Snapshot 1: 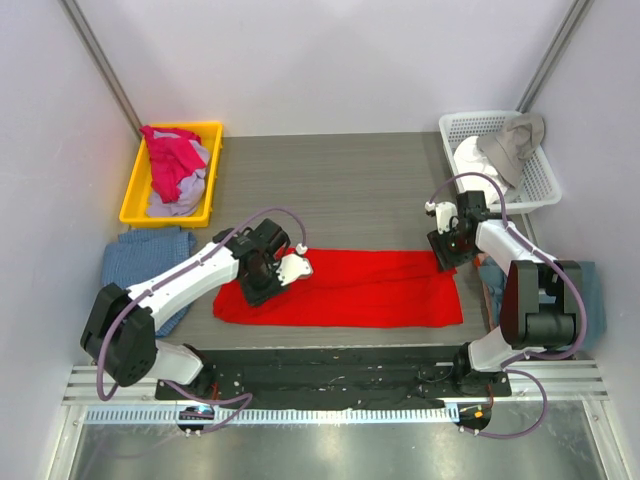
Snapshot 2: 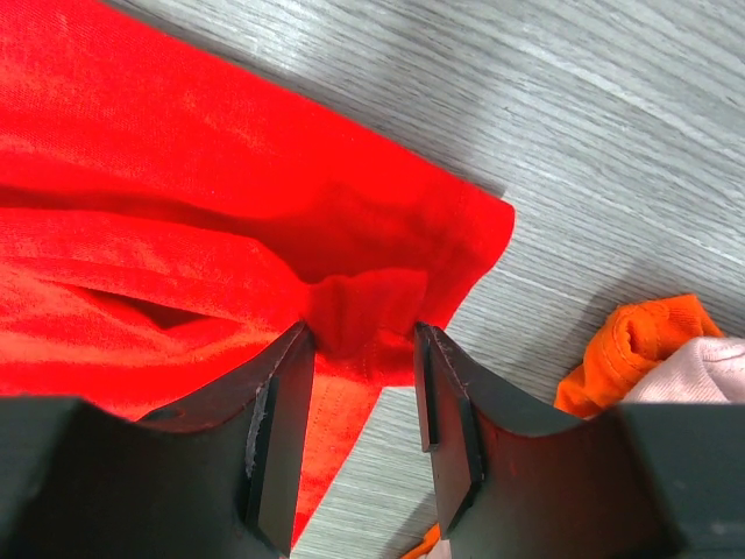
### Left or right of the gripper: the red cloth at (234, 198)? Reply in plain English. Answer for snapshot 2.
The red cloth at (234, 198) lies to the gripper's left.

